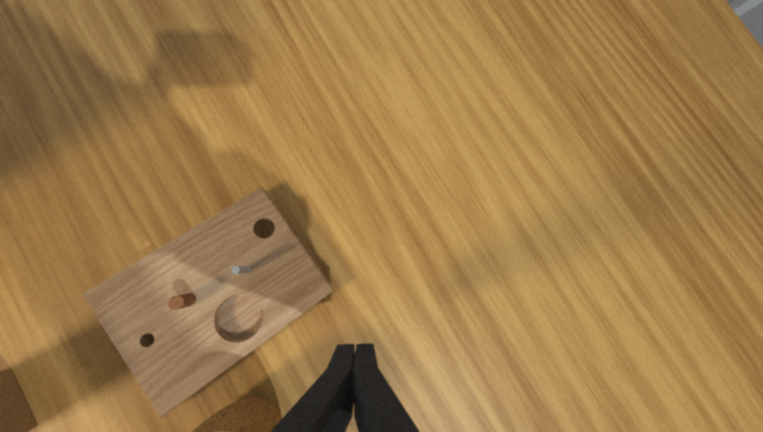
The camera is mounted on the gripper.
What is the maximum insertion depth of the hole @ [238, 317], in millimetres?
8

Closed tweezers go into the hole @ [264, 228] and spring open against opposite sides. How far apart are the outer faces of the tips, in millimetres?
14

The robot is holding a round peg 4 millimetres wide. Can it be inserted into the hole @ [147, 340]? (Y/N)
Y.

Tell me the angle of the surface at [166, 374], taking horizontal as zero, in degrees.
0

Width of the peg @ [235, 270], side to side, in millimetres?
4

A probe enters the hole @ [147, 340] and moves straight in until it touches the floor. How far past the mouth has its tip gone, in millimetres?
10

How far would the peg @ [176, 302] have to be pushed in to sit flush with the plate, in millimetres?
15

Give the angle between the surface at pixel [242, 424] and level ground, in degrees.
88

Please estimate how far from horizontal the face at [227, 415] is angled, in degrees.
84

